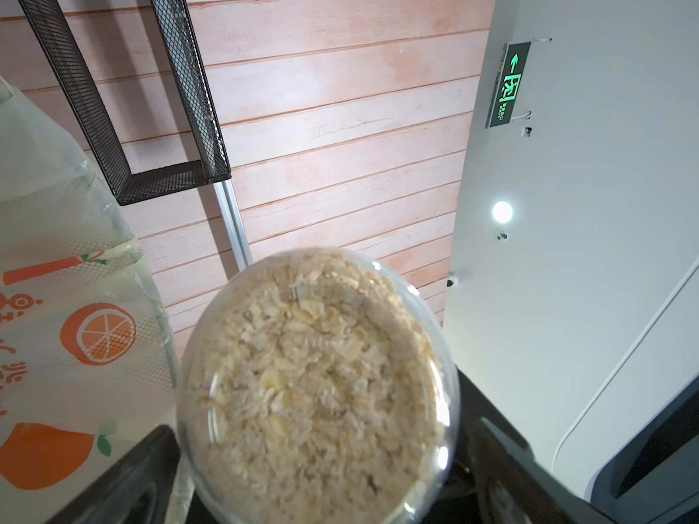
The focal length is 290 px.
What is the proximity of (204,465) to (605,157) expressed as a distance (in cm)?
182.6

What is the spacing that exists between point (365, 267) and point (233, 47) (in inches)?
18.25

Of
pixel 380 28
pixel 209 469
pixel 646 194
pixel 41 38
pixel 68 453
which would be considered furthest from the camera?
pixel 646 194

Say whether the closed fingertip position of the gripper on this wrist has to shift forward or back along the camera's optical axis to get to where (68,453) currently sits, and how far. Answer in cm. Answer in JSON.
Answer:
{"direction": "forward", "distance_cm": 9.7}

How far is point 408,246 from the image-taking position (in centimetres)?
78.1

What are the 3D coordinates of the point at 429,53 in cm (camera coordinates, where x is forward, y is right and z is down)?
(55.3, 14.1, -35.2)

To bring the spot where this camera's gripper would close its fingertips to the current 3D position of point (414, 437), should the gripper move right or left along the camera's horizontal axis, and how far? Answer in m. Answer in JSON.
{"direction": "right", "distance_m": 0.023}

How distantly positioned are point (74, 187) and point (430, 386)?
0.235 metres

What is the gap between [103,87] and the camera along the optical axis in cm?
36.6

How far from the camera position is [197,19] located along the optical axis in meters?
0.372

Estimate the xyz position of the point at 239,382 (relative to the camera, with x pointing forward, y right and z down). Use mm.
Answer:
(68, -27, 27)

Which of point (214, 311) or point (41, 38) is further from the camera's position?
point (41, 38)

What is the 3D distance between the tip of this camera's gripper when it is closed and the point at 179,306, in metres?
0.563

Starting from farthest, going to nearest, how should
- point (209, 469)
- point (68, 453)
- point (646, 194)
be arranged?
point (646, 194)
point (68, 453)
point (209, 469)

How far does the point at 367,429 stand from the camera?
0.070 metres

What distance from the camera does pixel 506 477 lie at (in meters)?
0.077

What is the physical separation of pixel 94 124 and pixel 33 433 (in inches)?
10.74

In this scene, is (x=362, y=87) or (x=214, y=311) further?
(x=362, y=87)

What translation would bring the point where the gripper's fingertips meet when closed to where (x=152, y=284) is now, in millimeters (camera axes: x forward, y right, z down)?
(153, -168, -34)

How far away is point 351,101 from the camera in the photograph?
1.737ft

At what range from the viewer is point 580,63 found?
4.433 feet

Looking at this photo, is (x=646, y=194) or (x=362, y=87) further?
(x=646, y=194)

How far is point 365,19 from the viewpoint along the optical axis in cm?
47.0

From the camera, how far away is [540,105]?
5.042ft

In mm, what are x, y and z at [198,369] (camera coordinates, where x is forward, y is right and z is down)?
(68, -37, 24)

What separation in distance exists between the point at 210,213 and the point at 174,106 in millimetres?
162
